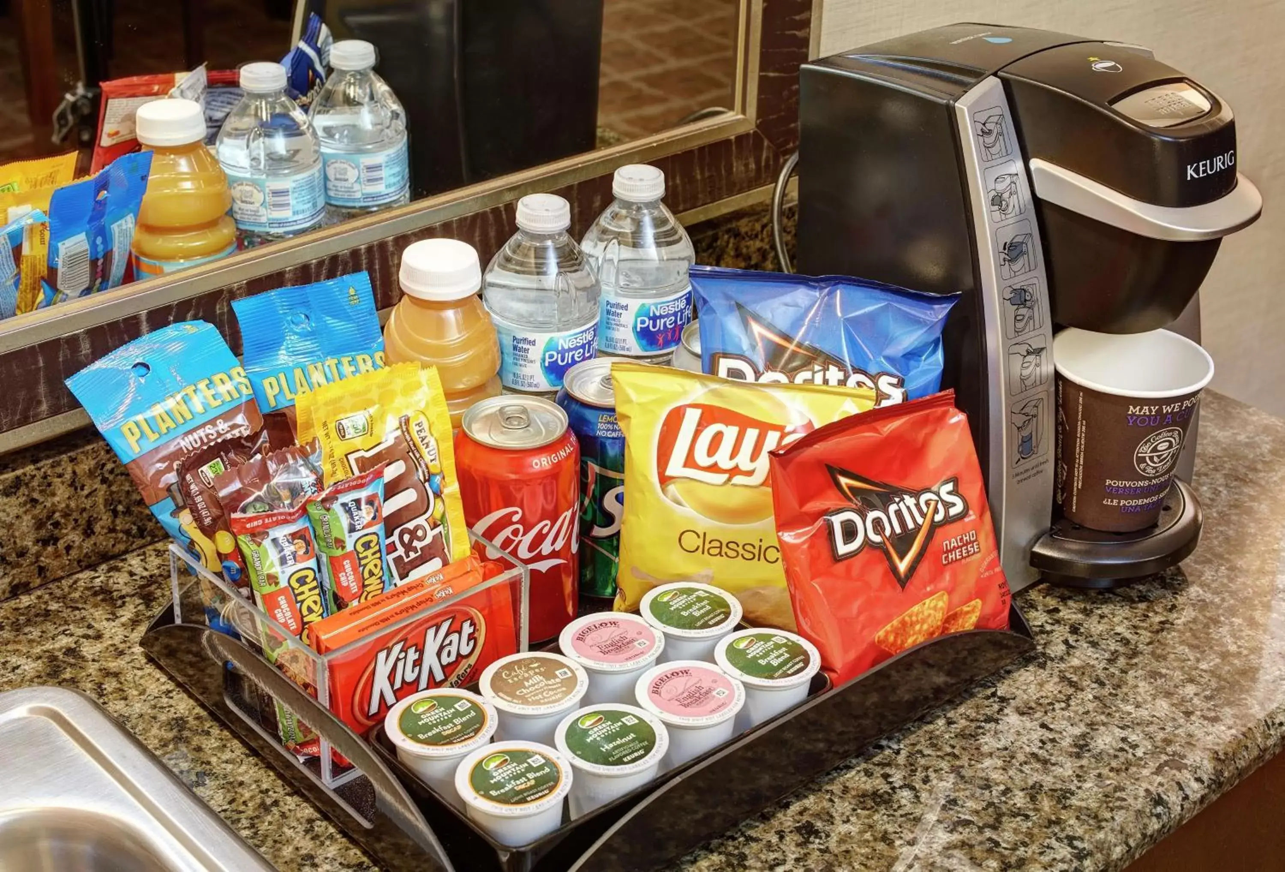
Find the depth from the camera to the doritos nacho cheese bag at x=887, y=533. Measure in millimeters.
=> 997 mm
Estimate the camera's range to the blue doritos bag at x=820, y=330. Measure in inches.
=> 41.9 in
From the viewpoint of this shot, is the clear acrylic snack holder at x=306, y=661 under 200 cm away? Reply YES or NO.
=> YES
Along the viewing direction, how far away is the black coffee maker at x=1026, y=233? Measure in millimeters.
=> 1043 mm
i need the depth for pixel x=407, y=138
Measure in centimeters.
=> 120.2 cm
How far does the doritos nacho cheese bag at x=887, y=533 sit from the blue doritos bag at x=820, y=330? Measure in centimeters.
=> 12.6 cm
